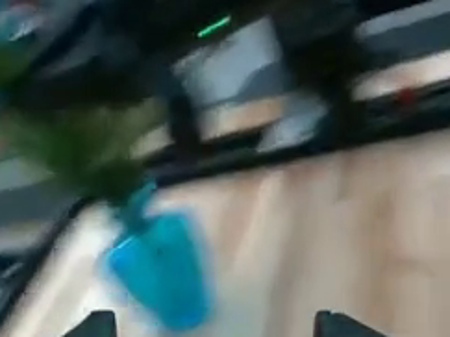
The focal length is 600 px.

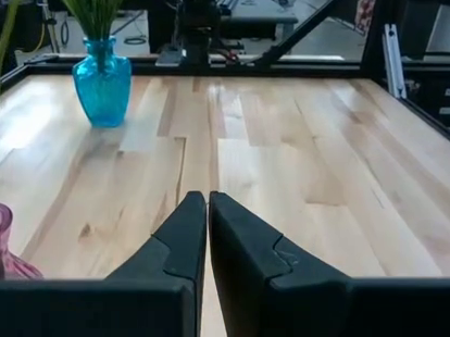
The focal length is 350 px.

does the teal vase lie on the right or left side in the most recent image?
Left.
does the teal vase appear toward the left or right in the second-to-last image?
Left.
